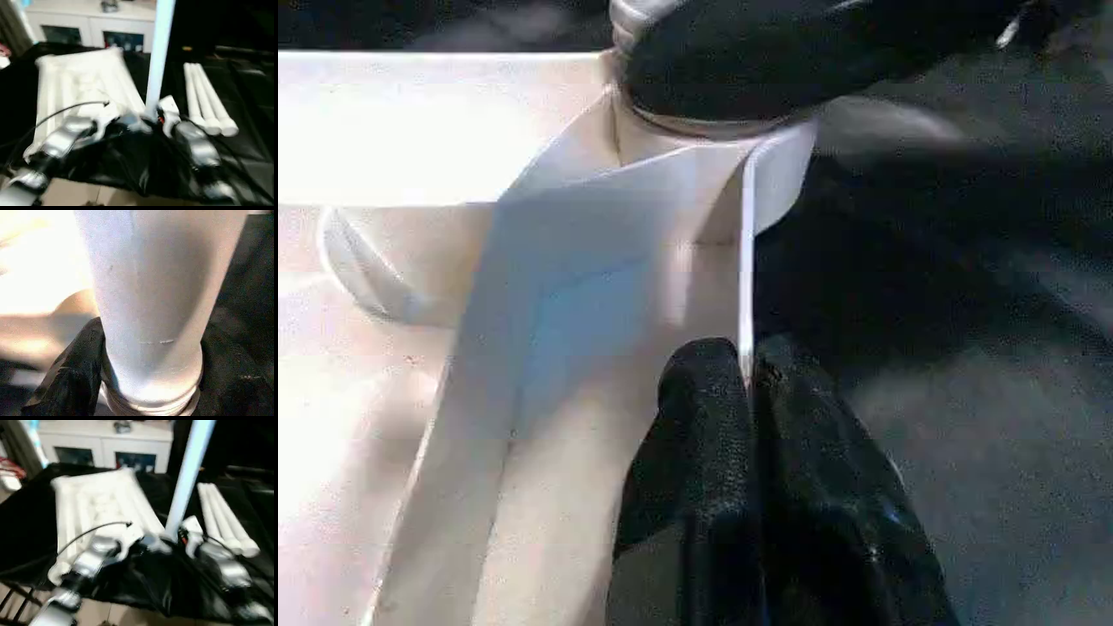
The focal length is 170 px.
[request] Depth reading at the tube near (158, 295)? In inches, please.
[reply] Depth: 1.8 inches.
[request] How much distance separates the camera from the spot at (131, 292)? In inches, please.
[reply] Looks like 1.9 inches.
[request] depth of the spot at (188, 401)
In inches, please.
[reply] Estimated at 3.1 inches.
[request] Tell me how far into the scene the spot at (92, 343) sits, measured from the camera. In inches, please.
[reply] 3.1 inches from the camera.
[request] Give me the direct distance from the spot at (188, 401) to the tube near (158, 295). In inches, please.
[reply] That's roughly 2.3 inches.
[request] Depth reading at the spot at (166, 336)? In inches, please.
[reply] Looks like 2.2 inches.
